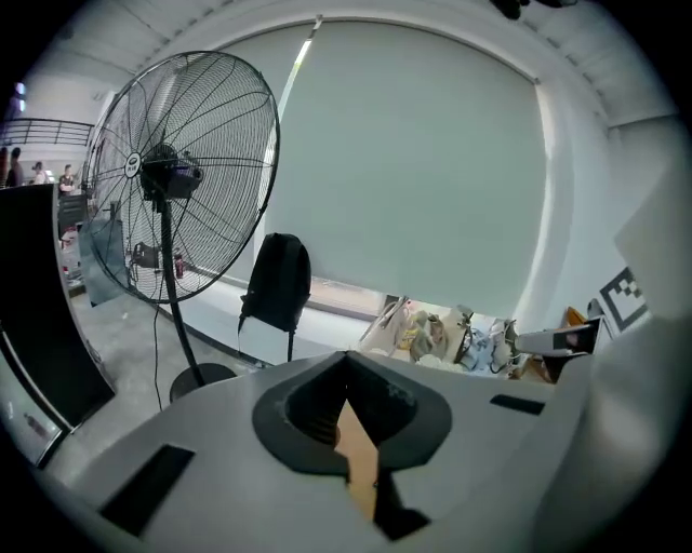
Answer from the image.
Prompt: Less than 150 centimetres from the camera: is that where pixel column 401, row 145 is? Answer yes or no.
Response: Yes.

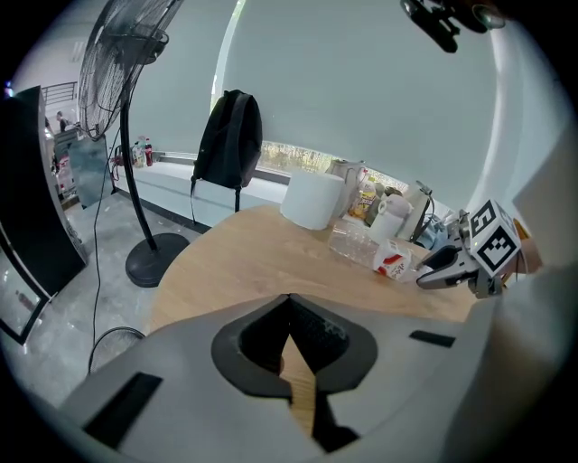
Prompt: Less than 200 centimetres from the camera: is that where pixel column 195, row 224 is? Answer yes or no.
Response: Yes.

